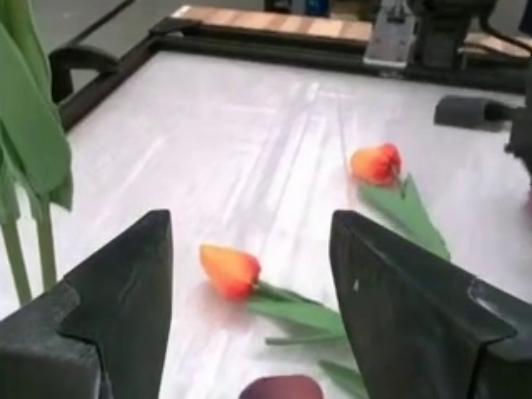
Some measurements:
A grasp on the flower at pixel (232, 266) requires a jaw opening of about 3.9 centimeters.
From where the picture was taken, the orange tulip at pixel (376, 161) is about 47.2 centimeters away.
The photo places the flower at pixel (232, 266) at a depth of 36.7 centimeters.
